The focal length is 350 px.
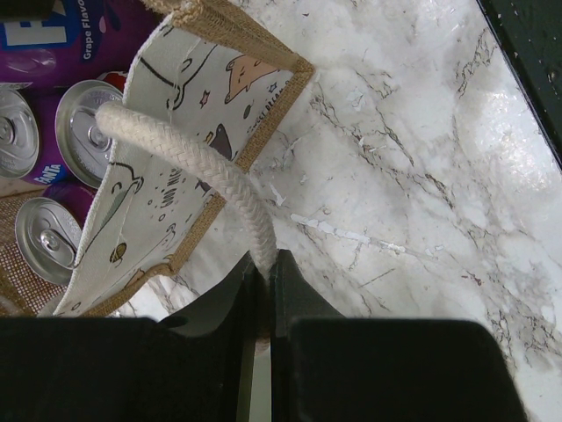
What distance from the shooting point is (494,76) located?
8.39 inches

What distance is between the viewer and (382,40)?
0.227 meters

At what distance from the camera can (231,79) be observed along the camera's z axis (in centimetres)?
17.0

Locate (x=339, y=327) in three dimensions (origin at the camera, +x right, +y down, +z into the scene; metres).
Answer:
(0.006, 0.011, 0.034)

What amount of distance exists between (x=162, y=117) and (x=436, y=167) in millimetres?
182

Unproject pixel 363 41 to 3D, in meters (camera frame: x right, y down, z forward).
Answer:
(0.053, -0.117, 0.230)

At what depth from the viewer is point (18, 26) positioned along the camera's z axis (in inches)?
5.63

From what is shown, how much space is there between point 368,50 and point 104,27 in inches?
6.29

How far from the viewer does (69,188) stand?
0.653 feet

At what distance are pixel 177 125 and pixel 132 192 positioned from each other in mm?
36

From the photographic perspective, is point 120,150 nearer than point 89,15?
Yes

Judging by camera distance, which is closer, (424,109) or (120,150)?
(120,150)

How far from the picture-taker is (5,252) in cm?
20.5

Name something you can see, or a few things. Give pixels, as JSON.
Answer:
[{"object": "rope handle", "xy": [202, 167]}]

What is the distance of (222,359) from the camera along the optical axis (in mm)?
48

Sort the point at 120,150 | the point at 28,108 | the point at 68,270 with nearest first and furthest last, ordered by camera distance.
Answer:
the point at 120,150, the point at 28,108, the point at 68,270

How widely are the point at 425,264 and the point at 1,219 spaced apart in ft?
0.982

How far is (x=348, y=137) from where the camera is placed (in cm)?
24.8
